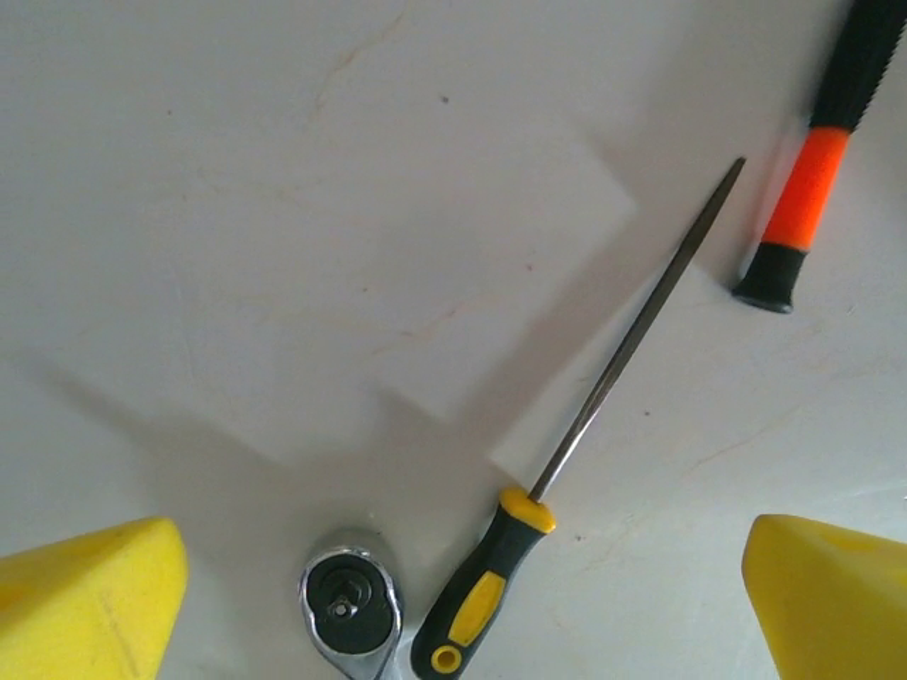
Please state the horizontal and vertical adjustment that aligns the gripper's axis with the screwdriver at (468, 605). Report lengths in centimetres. 0.2 cm to the right / 6.2 cm down
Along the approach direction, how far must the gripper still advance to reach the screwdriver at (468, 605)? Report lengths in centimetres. 3.8 cm
